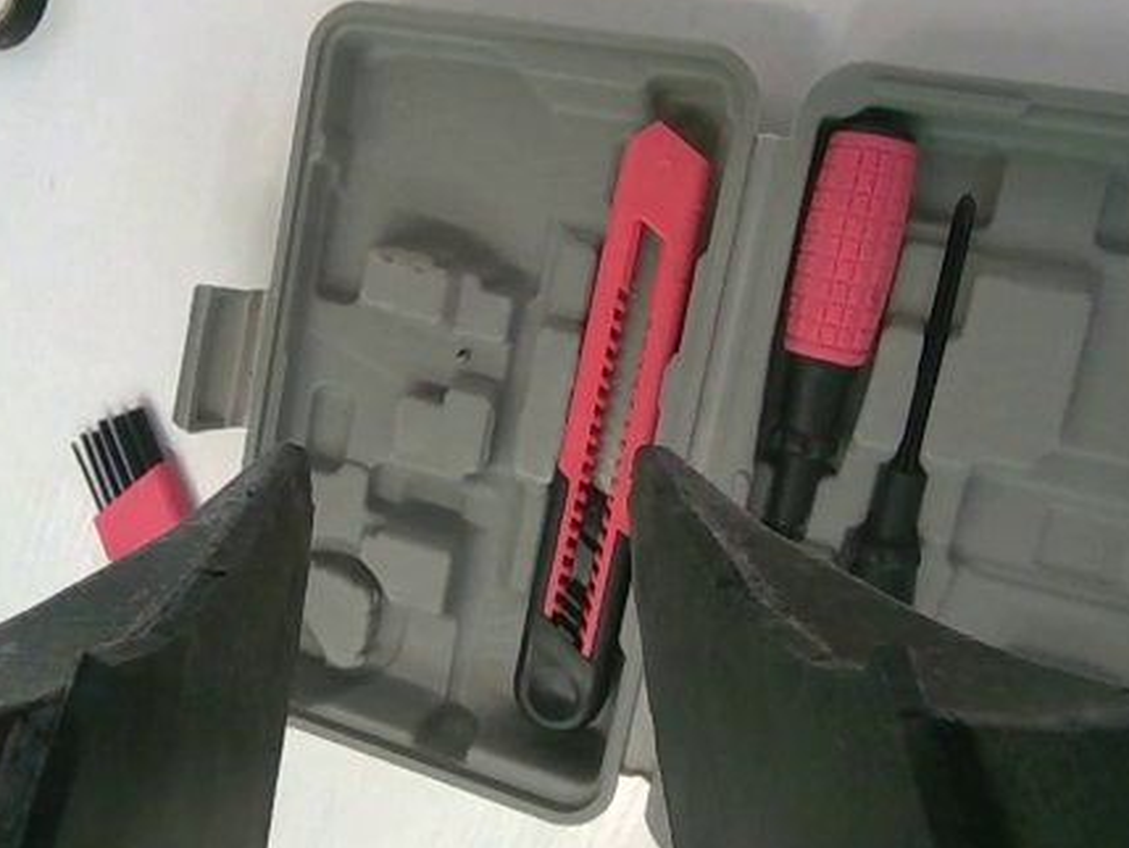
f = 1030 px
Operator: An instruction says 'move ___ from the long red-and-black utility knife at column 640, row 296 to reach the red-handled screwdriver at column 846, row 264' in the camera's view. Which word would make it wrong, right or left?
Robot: left
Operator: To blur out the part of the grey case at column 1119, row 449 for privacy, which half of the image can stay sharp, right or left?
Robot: left
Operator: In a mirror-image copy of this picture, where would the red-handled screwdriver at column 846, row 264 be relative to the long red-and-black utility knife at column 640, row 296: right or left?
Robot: left
